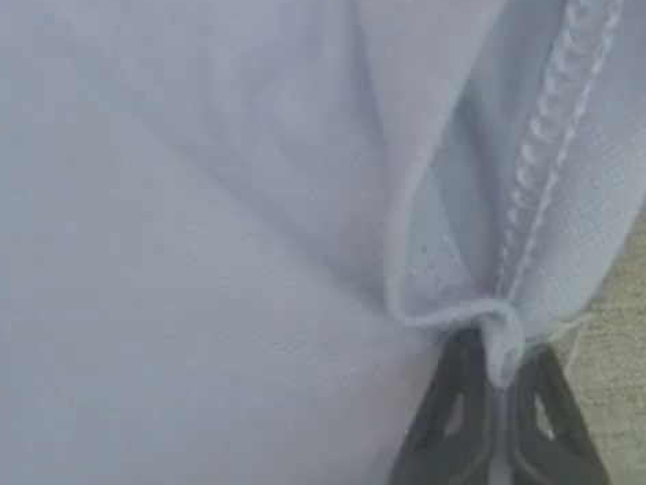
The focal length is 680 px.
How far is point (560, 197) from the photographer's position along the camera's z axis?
3.54 inches

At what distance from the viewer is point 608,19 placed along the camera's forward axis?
86mm

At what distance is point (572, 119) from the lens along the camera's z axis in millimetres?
89

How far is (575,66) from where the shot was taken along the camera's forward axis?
0.288 feet

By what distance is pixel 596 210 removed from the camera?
8.9 centimetres
